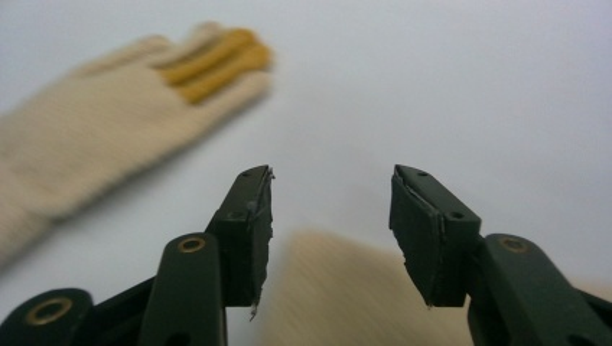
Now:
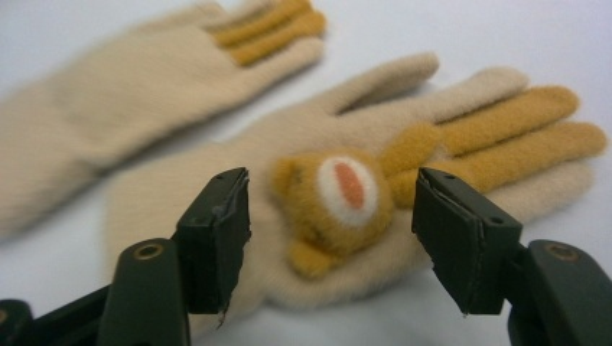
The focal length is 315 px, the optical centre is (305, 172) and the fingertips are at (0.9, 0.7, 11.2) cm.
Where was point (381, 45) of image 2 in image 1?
[329, 77]
